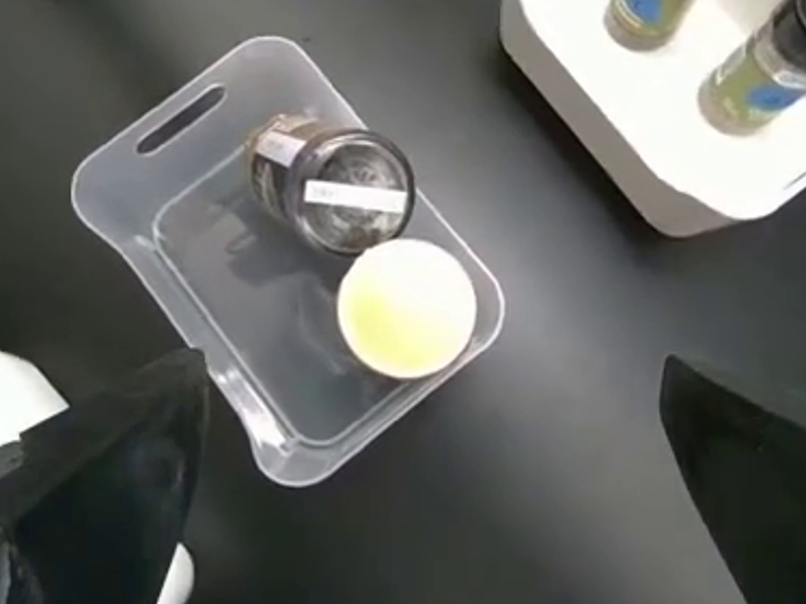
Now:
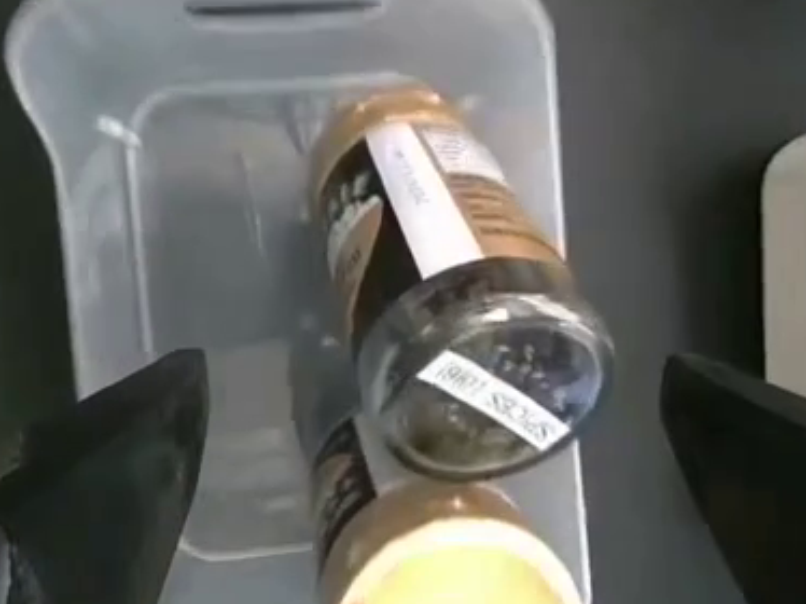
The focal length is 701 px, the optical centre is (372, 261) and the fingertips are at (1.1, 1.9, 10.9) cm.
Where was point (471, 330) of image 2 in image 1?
[314, 169]
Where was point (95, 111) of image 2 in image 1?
[130, 231]
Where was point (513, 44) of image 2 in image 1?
[290, 62]
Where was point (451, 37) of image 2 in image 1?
[268, 82]
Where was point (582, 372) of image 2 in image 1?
[375, 154]
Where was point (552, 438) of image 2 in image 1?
[402, 203]
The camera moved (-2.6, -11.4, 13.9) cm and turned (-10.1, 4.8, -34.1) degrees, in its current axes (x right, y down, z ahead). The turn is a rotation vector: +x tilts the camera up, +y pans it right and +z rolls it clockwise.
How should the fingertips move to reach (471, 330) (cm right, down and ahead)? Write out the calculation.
Same point in image 1: (314, 169)
Lens distortion: small
Without the rotation = (314, 169) rotated by (10.1, -4.8, 34.1) degrees = (356, 10)
Shift in y = 10 − 330 = -320 px
Pixels from centre = 10 − 261 = -251 px
Depth = (focal length × move down − pixels from centre × move ahead) ÷ shift = (701 × (-11.4) − (-251) × 13.9) ÷ (-320) = (-7991.4 − (-3488.9)) ÷ (-320) = -4502.5 ÷ (-320) = 14.1 cm
Right of the camera = (x − centre x) × depth ÷ focal length = (471 − 372) × 14.1 ÷ 701 = 2.0 cm
Down from the camera = (y − centre y) × depth ÷ focal length = (330 − 261) × 14.1 ÷ 701 = 1.4 cm
Offset = (right, down, depth) − fingertips = (2.0, 1.4, 14.1) − (1.1, 1.9, 10.9) = (0.9, -0.5, 3.2) cm
Between the fingers? no
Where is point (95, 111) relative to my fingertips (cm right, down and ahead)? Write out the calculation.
Same point in image 1: (130, 231)
Lens distortion: small
Without the rotation = (130, 231) rotated by (10.1, -4.8, 34.1) degrees = (155, -51)
Shift in y = -51 − 111 = -162 px
Pixels from centre = -51 − 261 = -312 px
Depth = (focal length × move down − pixels from centre × move ahead) ÷ shift = (701 × (-11.4) − (-312) × 13.9) ÷ (-162) = (-7991.4 − (-4336.8)) ÷ (-162) = -3654.6 ÷ (-162) = 22.6 cm
Right of the camera = (x − centre x) × depth ÷ focal length = (95 − 372) × 22.6 ÷ 701 = -8.9 cm
Down from the camera = (y − centre y) × depth ÷ focal length = (111 − 261) × 22.6 ÷ 701 = -4.8 cm
Offset = (right, down, depth) − fingertips = (-8.9, -4.8, 22.6) − (1.1, 1.9, 10.9) = (-10.0, -6.7, 11.7) cm
Between the fingers? no
